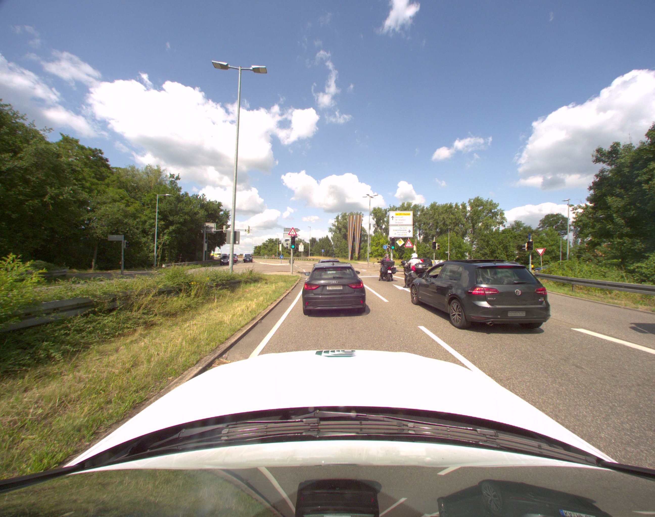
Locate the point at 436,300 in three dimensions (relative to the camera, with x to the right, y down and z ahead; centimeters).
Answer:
(323, 133, 758)

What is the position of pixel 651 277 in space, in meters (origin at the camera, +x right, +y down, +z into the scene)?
(17.56, 1.10, 13.48)

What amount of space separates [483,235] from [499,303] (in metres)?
88.1

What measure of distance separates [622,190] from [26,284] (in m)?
31.1

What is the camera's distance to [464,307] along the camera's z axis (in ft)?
16.4

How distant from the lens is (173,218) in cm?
3141

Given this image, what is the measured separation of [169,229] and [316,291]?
1257 inches

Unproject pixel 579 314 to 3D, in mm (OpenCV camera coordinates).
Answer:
(6852, 1564, 6796)

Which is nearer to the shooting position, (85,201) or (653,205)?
(653,205)

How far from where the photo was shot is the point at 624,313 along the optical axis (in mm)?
7178

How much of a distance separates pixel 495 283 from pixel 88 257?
1254 inches

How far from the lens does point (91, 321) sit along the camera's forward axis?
3.98 metres

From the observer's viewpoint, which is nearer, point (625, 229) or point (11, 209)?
point (11, 209)

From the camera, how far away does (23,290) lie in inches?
124

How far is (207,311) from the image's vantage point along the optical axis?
6.07m

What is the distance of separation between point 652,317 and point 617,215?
55.6ft

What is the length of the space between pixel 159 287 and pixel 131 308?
1.04 m

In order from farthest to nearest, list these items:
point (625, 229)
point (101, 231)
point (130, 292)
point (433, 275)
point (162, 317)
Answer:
point (101, 231) > point (625, 229) > point (433, 275) > point (130, 292) > point (162, 317)

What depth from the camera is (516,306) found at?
4.57 metres

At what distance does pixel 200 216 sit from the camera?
34.3 meters

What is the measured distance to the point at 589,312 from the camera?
7120 millimetres

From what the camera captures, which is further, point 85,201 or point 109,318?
point 85,201

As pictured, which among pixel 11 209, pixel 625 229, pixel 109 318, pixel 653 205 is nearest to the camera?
pixel 109 318
